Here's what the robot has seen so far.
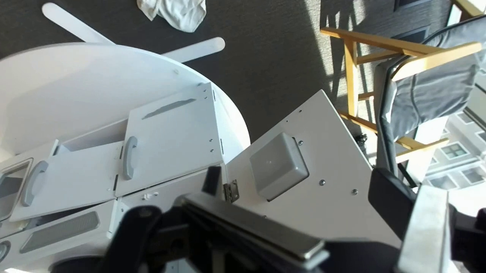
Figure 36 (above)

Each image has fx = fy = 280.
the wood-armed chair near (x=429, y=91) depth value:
1.52 m.
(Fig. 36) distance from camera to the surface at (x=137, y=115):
0.81 m.
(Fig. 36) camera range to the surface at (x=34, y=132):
0.89 m.
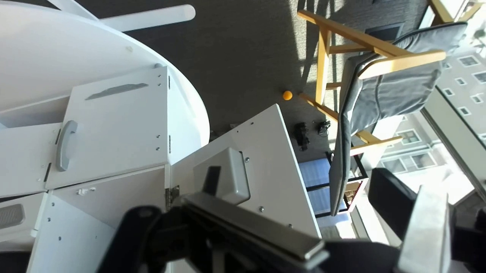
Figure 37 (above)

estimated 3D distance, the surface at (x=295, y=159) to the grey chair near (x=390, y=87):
1.39 m.
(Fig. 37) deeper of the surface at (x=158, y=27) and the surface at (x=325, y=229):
The surface at (x=325, y=229).
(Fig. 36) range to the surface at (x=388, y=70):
1.27 m.
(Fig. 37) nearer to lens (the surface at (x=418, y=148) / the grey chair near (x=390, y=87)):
The grey chair near (x=390, y=87).
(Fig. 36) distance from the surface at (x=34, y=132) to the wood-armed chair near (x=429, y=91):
1.81 m.
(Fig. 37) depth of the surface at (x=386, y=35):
1.71 m.
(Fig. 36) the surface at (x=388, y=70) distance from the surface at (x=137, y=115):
1.10 m.
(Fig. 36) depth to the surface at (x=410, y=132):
1.94 m.
